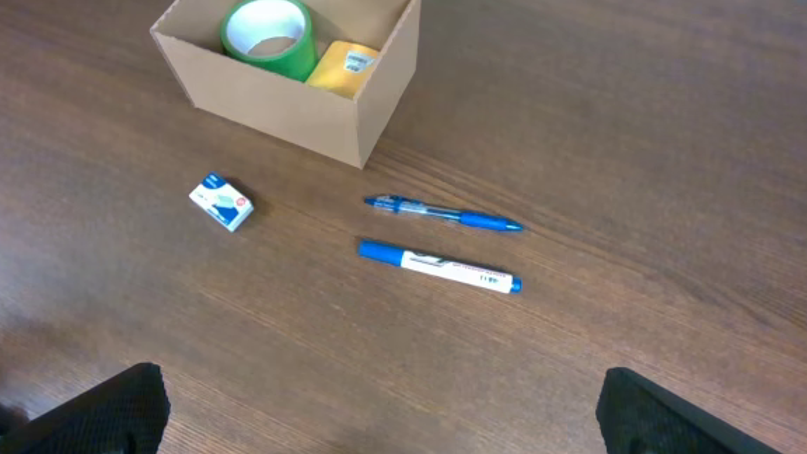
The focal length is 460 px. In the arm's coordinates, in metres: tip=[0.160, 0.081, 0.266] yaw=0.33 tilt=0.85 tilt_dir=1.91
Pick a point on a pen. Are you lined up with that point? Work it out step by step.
Pen: at (385, 254)
Where the gripper would land if lowered vertically: (387, 413)
Error right in the image ~ -0.003 m
Error up in the image ~ 0.126 m
Image right, in the arm's axes = (cos(yaw), sin(yaw)) = (cos(0.33), sin(0.33)) = (0.946, 0.324)
Image up, in the arm's axes = (-sin(yaw), cos(yaw)) = (-0.324, 0.946)
Move = error right * image right + error up * image up = -0.003 * (0.946, 0.324) + 0.126 * (-0.324, 0.946) = (-0.044, 0.118) m
New position = tip + move = (0.160, 0.081) + (-0.044, 0.118) = (0.116, 0.199) m
Length of the move = sqrt((-0.044)**2 + 0.118**2) = 0.126 m
Lined up (within 0.02 m)? 0.126 >= 0.02, so no
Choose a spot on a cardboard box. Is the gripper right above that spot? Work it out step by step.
Cardboard box: at (364, 2)
Where the gripper would land if lowered vertically: (387, 413)
Error right in the image ~ -0.024 m
Error up in the image ~ 0.355 m
Image right, in the arm's axes = (cos(yaw), sin(yaw)) = (cos(0.33), sin(0.33)) = (0.946, 0.324)
Image up, in the arm's axes = (-sin(yaw), cos(yaw)) = (-0.324, 0.946)
Move = error right * image right + error up * image up = -0.024 * (0.946, 0.324) + 0.355 * (-0.324, 0.946) = (-0.138, 0.328) m
New position = tip + move = (0.160, 0.081) + (-0.138, 0.328) = (0.022, 0.409) m
Length of the move = sqrt((-0.138)**2 + 0.328**2) = 0.356 m
Lined up (within 0.02 m)? 0.356 >= 0.02, so no
